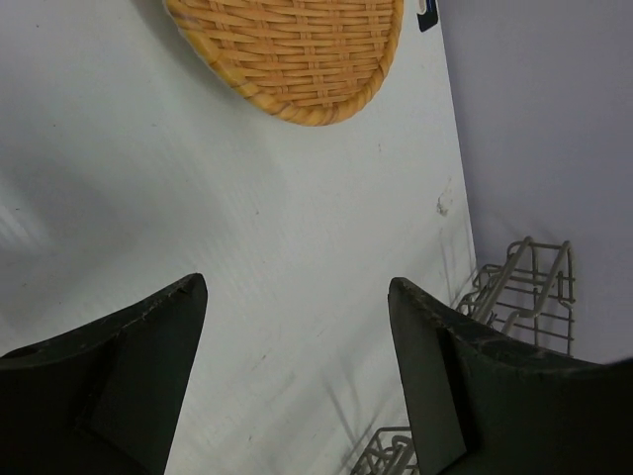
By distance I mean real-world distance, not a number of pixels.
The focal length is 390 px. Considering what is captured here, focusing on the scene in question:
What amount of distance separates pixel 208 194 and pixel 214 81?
5.3 cm

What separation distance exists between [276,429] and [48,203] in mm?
181

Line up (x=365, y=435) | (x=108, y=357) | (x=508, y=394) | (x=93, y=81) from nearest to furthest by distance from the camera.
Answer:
(x=508, y=394) → (x=108, y=357) → (x=93, y=81) → (x=365, y=435)

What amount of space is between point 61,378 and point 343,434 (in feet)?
0.877

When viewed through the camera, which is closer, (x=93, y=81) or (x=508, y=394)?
(x=508, y=394)

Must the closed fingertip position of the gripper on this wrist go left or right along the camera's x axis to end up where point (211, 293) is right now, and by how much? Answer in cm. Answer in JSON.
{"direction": "left", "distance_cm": 4.4}

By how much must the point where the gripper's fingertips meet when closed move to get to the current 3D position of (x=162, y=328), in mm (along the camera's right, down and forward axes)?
(-35, 7, -42)

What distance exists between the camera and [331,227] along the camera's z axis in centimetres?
25.8

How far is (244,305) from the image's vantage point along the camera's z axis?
0.212 m

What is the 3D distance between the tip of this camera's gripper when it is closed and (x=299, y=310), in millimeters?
98

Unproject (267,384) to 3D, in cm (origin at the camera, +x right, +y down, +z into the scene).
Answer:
(-2.5, 8.5, 23.1)

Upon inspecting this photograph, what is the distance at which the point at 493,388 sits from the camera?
0.208 ft

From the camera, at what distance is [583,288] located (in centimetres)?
40.8

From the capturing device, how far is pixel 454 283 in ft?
1.367

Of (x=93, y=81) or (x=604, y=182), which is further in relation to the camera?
(x=604, y=182)

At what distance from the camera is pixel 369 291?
29.9cm

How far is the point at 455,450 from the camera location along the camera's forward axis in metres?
0.080

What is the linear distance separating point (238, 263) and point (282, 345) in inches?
2.51

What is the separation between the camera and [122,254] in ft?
0.532

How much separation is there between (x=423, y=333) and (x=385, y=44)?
20.9 cm

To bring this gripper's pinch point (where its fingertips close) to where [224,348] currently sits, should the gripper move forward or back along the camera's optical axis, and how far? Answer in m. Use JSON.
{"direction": "forward", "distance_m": 0.056}

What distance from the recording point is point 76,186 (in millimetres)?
147

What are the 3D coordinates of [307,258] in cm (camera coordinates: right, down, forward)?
(-0.1, 1.1, 24.4)

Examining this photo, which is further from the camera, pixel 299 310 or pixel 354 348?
pixel 354 348

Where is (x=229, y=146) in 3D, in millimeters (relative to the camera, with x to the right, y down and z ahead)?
(-40, -47, 194)

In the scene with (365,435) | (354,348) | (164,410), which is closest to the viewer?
(164,410)

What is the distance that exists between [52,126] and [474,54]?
12.97 inches
